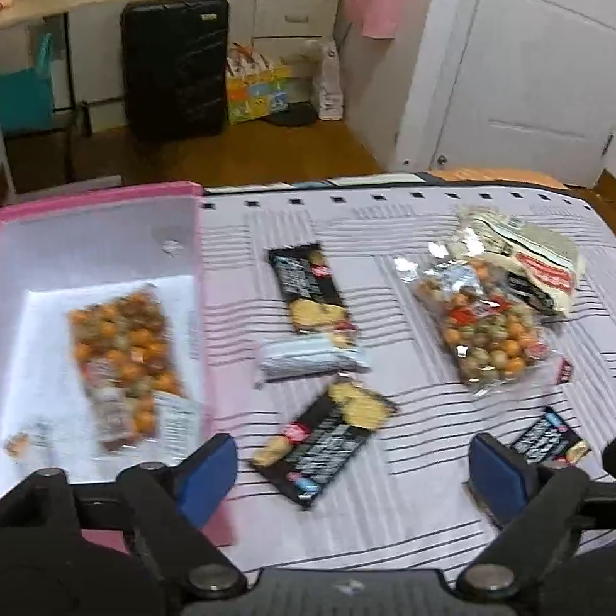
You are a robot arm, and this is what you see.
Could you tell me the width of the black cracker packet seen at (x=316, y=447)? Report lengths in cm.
5.1 cm

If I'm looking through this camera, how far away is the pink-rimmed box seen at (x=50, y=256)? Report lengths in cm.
38.7 cm

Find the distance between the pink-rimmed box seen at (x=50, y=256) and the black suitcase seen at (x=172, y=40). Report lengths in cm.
119.0 cm

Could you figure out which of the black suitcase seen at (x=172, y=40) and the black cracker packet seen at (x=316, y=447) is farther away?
the black suitcase

